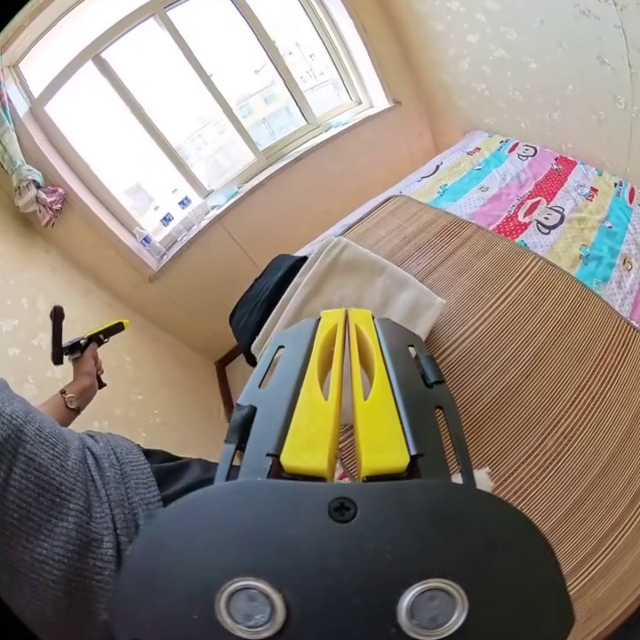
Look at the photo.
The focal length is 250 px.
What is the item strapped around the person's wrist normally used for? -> A wristwatch is normally used for telling the time.
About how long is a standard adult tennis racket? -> A standard adult tennis racket is about 69 centimetres (27 inches) long.
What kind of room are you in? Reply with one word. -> Bedroom
What distance is the pale folded cloth at pixel (352, 283) from the camera at? Give it in cm. A rough figure will do. Just the number. -> 46
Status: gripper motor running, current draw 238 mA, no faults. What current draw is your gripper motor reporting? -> It's reporting 238 mA.
The spot at pixel (564, 349) to the pale folded cloth at pixel (352, 283), how far? Give it in cm. A rough figure will do. Just the number. -> 53
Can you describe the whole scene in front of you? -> I see a bright bedroom with a large window, patterned wallpaper and a bed covered with a woven mat and a striped sheet with cartoon monkey faces. A pale folded cloth and something dark lie near the edge of the bed. On the left, a person in a grey sweater is holding a black and yellow hand-held device.
